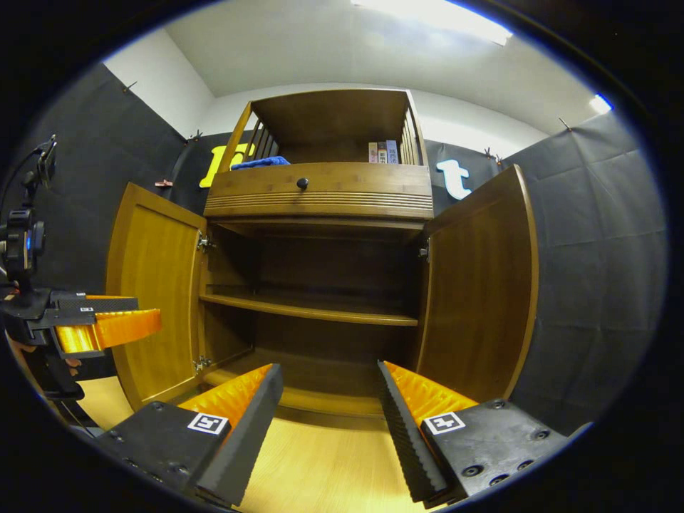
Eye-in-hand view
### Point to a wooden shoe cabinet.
x=320, y=192

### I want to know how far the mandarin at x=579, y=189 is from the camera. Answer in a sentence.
I'd need a view that shows the mandarin, and this one doesn't.

